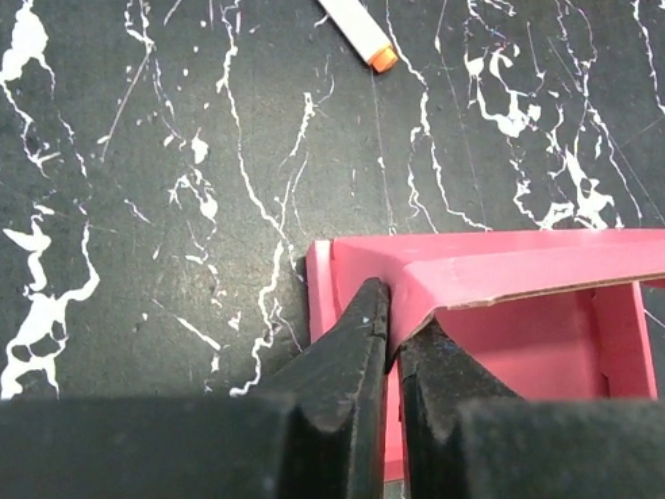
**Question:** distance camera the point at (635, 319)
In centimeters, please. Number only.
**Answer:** 22.3

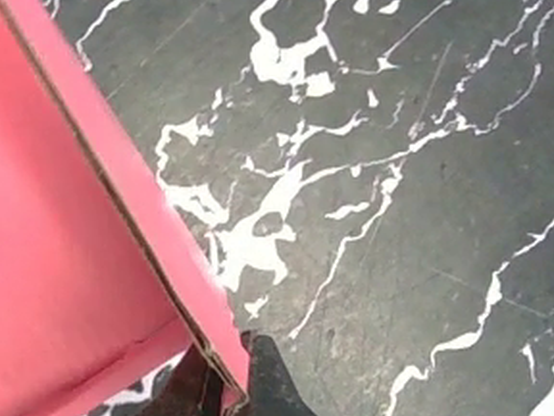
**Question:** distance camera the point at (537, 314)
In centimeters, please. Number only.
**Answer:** 24.3

